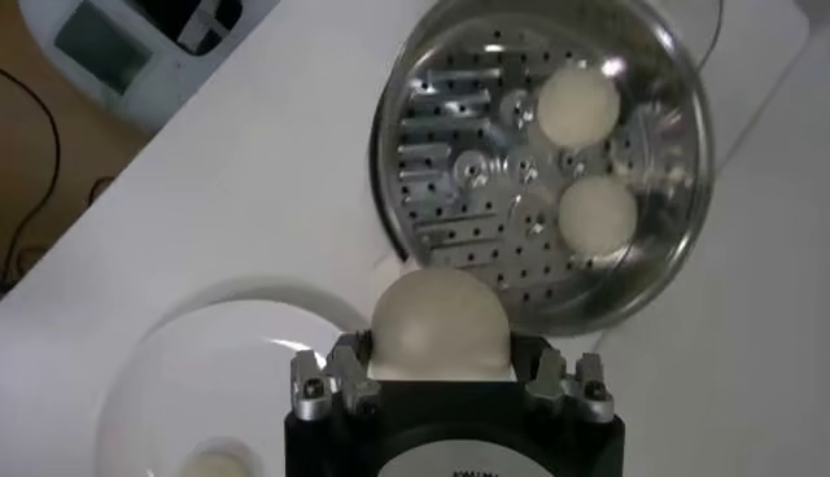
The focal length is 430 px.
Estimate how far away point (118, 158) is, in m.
1.162
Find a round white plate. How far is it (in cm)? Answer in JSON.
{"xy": [200, 398], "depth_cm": 48.3}
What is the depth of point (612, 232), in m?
0.382
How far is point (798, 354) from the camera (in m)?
0.660
